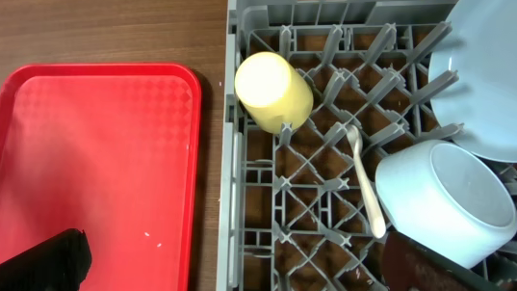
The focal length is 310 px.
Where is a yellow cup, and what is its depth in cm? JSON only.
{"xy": [272, 90], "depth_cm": 30.1}
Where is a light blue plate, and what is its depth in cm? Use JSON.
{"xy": [491, 48], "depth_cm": 30.6}
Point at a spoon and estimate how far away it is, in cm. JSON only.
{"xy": [372, 204], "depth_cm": 27.7}
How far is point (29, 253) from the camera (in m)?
0.073
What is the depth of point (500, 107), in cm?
29.8
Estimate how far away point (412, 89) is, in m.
0.370
